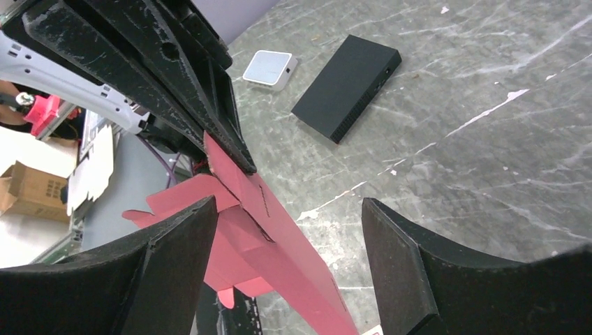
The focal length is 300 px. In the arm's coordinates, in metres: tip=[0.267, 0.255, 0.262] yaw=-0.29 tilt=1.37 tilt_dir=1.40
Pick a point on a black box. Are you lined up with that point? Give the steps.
Black box: at (362, 64)
Spot straight below the gripper: (413, 268)
Error right in the picture ≈ -0.020 m
Error up in the picture ≈ 0.291 m
Picture right, in the arm's axes = (cos(yaw), sin(yaw)) = (cos(-0.29), sin(-0.29)) = (0.958, -0.286)
Picture up, in the arm's axes = (-sin(yaw), cos(yaw)) = (0.286, 0.958)
Move = error right × picture right + error up × picture up = -0.020 × (0.958, -0.286) + 0.291 × (0.286, 0.958) = (0.064, 0.284) m
New position = tip + move = (0.267, 0.255) + (0.064, 0.284) = (0.331, 0.539) m
Distance to move = √(0.064² + 0.284²) = 0.291 m
Lined up (within 0.02 m)? 0.291 ≥ 0.02, so no
